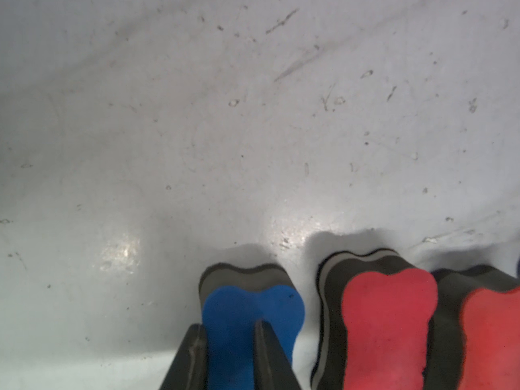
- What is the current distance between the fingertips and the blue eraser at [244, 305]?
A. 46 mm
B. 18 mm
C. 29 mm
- B. 18 mm
